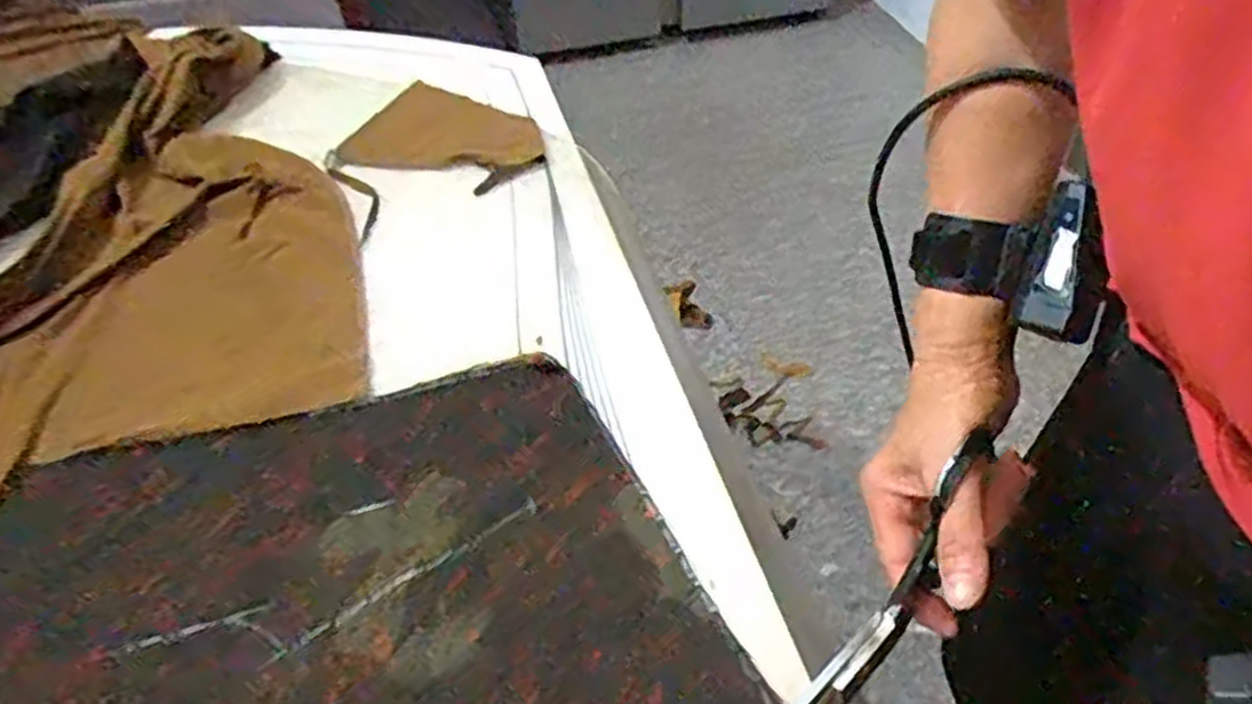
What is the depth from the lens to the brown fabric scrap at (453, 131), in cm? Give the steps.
Opposite edges: (334, 150), (545, 150)
Real size across the line of sight ≈ 16.8 cm
Size in the image = 545 - 334 = 211 px
Focal length ≈ 870 px
Depth = focal length * real size / size in the image = 870 * 16.8 / 211 = 69.3 cm
